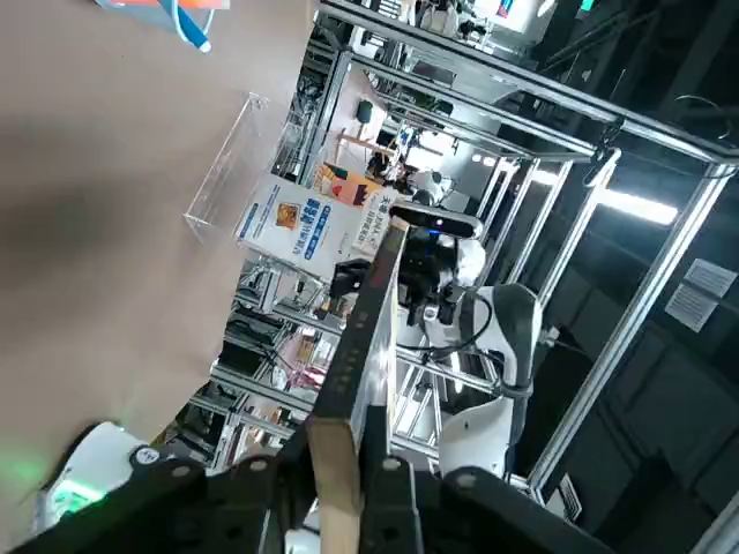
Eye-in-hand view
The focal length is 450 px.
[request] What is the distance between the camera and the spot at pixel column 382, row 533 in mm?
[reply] 78 millimetres
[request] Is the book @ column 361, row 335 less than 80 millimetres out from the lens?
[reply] no
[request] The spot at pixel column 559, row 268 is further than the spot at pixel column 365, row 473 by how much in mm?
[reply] 1871 millimetres
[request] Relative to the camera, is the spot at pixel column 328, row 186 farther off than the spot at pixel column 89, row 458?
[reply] yes
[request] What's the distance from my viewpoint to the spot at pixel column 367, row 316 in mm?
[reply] 162 millimetres
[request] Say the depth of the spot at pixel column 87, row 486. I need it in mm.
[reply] 747 millimetres
